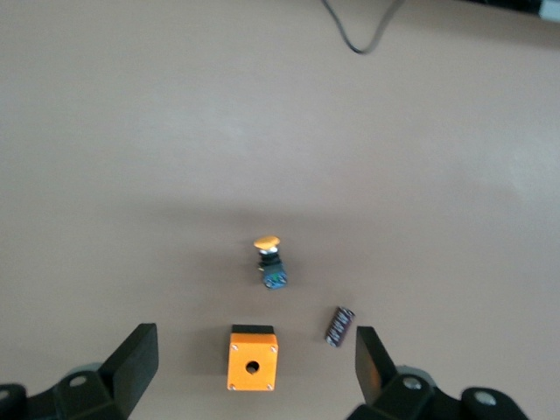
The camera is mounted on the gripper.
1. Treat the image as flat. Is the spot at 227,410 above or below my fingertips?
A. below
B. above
A. below
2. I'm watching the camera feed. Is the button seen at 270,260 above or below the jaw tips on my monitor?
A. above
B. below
A. above
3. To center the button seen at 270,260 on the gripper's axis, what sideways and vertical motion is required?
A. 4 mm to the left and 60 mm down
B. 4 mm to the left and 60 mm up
A. 4 mm to the left and 60 mm down
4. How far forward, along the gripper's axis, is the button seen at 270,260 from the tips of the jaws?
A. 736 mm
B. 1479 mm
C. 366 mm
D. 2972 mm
C. 366 mm
